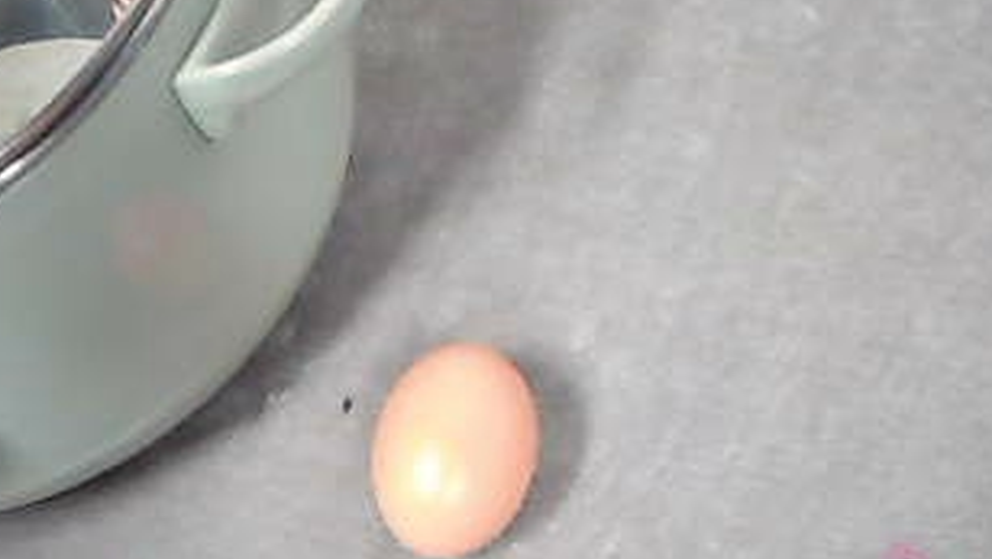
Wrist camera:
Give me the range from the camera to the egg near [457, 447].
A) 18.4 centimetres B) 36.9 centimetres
B
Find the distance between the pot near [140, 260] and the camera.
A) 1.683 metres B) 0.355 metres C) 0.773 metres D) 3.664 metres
B
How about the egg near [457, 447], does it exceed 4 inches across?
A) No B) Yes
A
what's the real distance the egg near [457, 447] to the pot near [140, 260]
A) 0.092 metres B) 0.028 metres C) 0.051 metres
A
